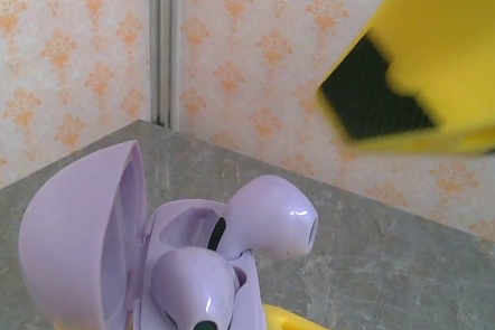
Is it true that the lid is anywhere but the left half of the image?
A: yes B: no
B
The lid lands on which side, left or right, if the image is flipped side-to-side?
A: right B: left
A
